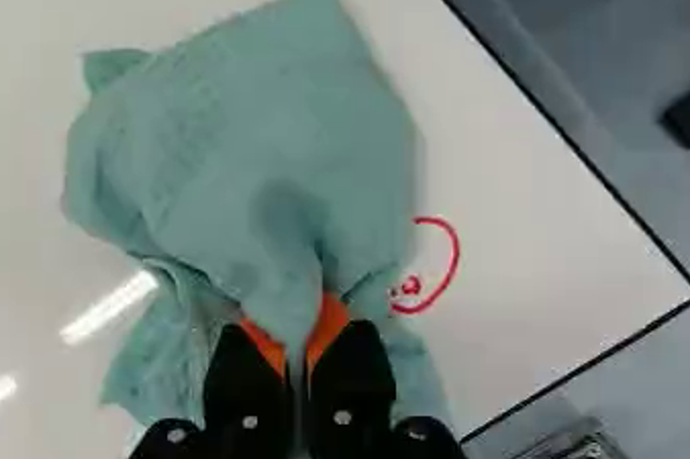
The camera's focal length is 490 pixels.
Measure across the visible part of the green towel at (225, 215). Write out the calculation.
Real span ≈ 12.7 cm
Edge pixels: (89, 231), (413, 195)
Apparent span = √((413 - 89)² + (231 - 195)²) = 326 px
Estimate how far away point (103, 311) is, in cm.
24.6
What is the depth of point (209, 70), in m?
0.187
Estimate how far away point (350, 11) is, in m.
0.215
